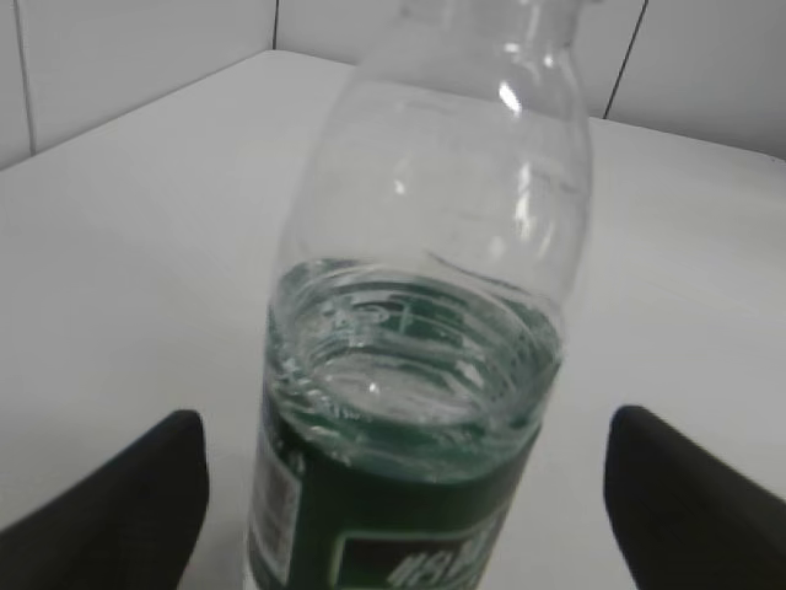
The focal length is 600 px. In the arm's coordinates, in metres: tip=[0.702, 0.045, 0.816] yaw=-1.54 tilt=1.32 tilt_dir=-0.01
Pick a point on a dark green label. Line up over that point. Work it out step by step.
Dark green label: at (405, 529)
Spot straight below the gripper: (407, 453)
Error right in the image ≈ 0.000 m
Error up in the image ≈ -0.015 m
Image right, in the arm's axes = (cos(yaw), sin(yaw)) = (cos(-1.54), sin(-1.54)) = (0.031, -1.000)
Image up, in the arm's axes = (-sin(yaw), cos(yaw)) = (1.000, 0.031)
Move = error right × image right + error up × image up = 0.000 × (0.031, -1.000) + (-0.015) × (1.000, 0.031) = (-0.015, 0.000) m
New position = tip + move = (0.702, 0.045) + (-0.015, 0.000) = (0.687, 0.045) m
Length of the move = √((-0.015)² + 0.000²) = 0.015 m
Lined up before moving (within 0.02 m)? 0.015 < 0.02, so yes
